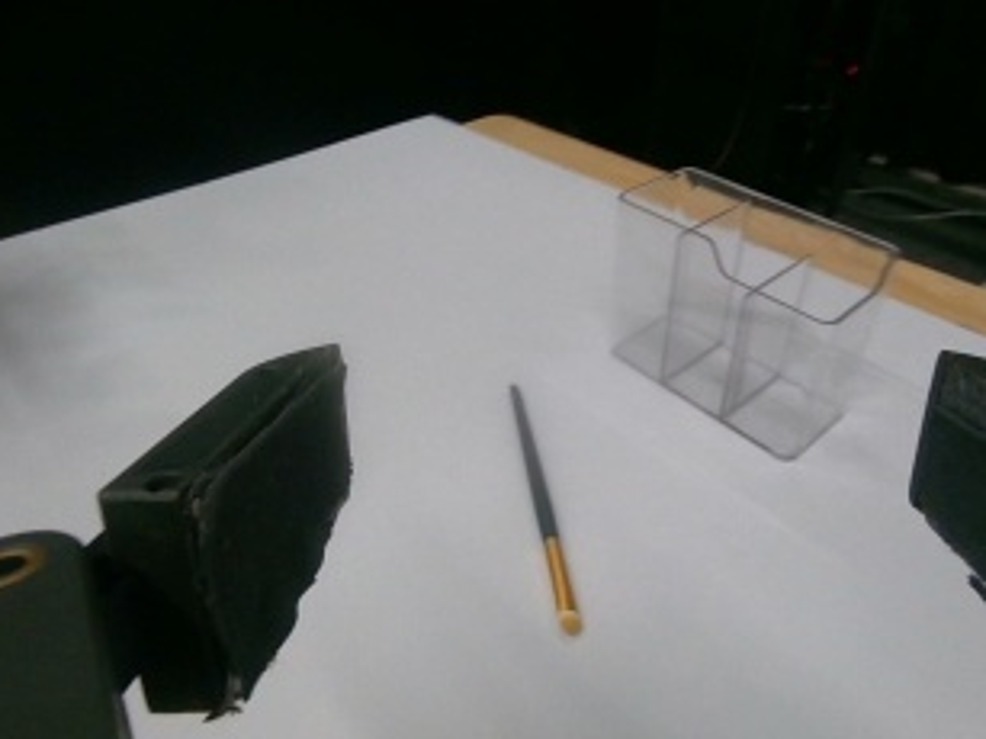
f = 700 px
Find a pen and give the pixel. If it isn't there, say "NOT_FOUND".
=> (x=541, y=506)
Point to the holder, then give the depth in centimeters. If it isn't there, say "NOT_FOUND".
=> (x=749, y=303), 32 centimetres
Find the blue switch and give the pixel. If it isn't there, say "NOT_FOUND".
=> NOT_FOUND
